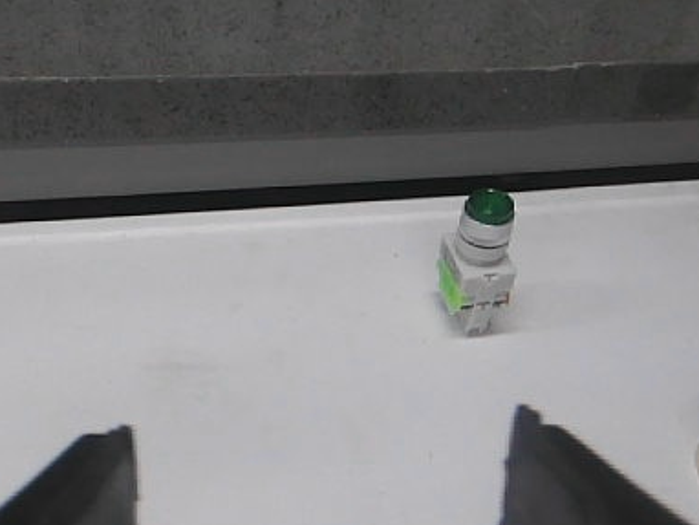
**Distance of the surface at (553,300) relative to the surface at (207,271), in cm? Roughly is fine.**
roughly 20 cm

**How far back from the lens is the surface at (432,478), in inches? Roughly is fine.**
The depth is 17 in.

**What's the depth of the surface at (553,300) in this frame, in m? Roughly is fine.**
Its depth is about 0.52 m.

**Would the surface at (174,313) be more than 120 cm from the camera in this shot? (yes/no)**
no

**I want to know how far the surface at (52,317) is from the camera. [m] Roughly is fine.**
The camera is 0.47 m from the surface at (52,317).

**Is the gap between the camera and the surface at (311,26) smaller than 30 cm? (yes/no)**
no

